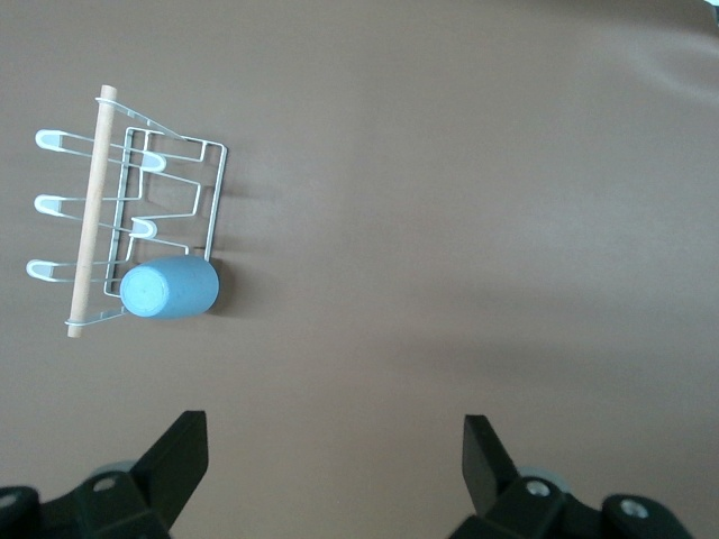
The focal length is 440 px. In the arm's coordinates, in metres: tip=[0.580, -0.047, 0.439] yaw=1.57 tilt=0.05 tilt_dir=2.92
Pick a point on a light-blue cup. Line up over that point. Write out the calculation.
Light-blue cup: at (173, 286)
Going straight down, the gripper lands at: (353, 306)
Error right in the image ~ -0.184 m
Error up in the image ~ 0.040 m
Image right, in the arm's axes = (cos(yaw), sin(yaw)) = (cos(1.57), sin(1.57)) = (0.001, 1.000)
Image up, in the arm's axes = (-sin(yaw), cos(yaw)) = (-1.000, 0.001)
Move = error right * image right + error up * image up = -0.184 * (0.001, 1.000) + 0.040 * (-1.000, 0.001) = (-0.040, -0.184) m
New position = tip + move = (0.580, -0.047) + (-0.040, -0.184) = (0.540, -0.231) m
Length of the move = sqrt((-0.040)**2 + (-0.184)**2) = 0.188 m
Already lined up (within 0.02 m)? 0.188 >= 0.02, so no
